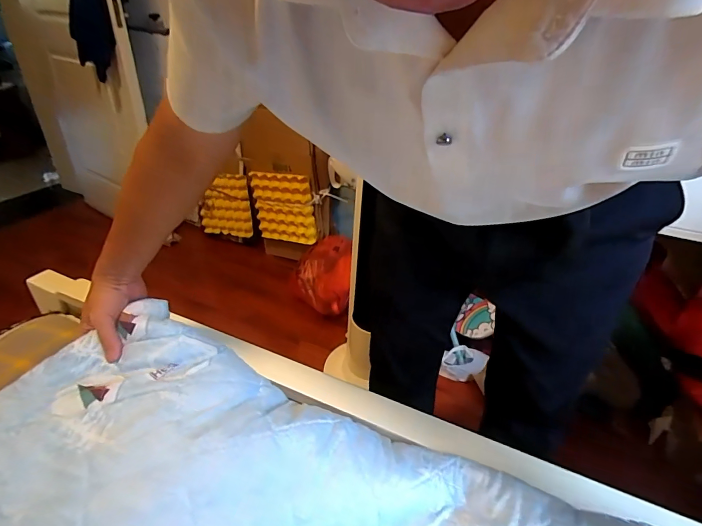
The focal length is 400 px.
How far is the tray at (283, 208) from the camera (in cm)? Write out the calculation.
Opposite edges: (283, 173), (283, 241)
Real size ≈ 28.5 cm
Apparent size = 241 − 173 = 68 px
Depth = focal length × real size / apparent size = 400 × 28.5 / 68 = 167.6 cm
